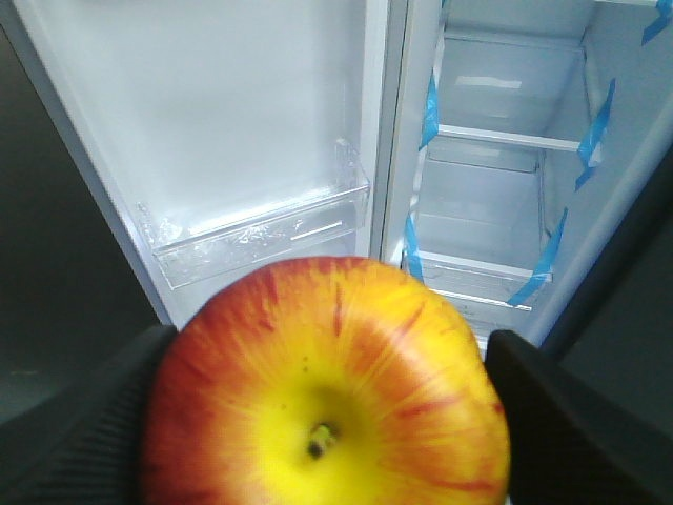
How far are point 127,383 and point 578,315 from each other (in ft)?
3.260

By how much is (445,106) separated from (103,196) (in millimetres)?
892

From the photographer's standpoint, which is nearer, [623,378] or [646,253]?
[646,253]

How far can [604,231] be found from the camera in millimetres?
841

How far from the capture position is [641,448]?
7.4cm

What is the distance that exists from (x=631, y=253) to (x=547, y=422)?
812 millimetres

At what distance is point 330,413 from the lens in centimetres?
9.3

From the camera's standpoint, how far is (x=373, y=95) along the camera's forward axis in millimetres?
593

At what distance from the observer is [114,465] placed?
86 mm

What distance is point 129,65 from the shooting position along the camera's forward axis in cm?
49.2

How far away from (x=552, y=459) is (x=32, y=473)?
7.5 cm

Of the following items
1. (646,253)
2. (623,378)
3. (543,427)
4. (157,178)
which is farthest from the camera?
(623,378)

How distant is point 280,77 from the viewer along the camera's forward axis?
1.861 ft

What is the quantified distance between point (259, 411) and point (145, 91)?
19.25 inches

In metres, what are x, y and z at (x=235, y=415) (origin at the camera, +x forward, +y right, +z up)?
(0.089, -0.015, -0.030)

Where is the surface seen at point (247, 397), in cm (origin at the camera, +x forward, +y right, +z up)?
(9.0, -1.4, -2.7)

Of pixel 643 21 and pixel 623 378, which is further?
pixel 623 378

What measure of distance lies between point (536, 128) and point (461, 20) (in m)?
0.323

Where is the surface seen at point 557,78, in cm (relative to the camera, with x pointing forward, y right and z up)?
(112.9, 49.5, 34.5)

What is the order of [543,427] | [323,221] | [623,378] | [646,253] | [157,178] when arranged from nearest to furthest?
[543,427] → [157,178] → [323,221] → [646,253] → [623,378]

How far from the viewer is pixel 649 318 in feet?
2.792

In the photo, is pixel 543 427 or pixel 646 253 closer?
pixel 543 427

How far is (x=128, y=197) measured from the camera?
0.571 meters
